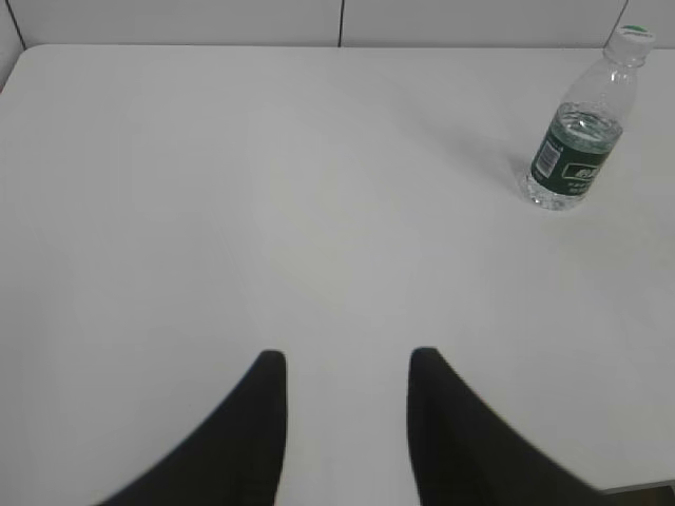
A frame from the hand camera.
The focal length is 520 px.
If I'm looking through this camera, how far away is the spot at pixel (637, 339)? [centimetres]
40.7

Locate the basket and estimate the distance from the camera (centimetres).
not in the image

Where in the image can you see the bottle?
(576, 137)

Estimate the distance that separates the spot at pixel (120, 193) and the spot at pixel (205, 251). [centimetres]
10.8

